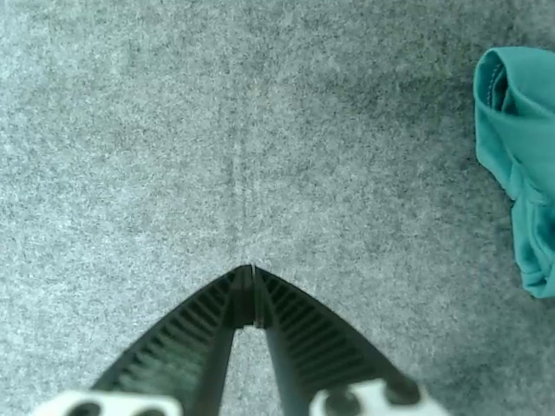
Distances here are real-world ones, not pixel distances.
need distance the spot at pixel column 396, row 345 to the spot at pixel column 189, row 340 Answer: 14.5 centimetres
How far does the spot at pixel column 515, row 287 lie from the point of view of this shot? Answer: 19.8 centimetres
What's the distance to the spot at pixel column 43, row 22 from the camera position? Answer: 18.2 centimetres
Distance of the spot at pixel column 186, row 57 relative to the spot at pixel column 414, row 74? Answer: 10.4 centimetres
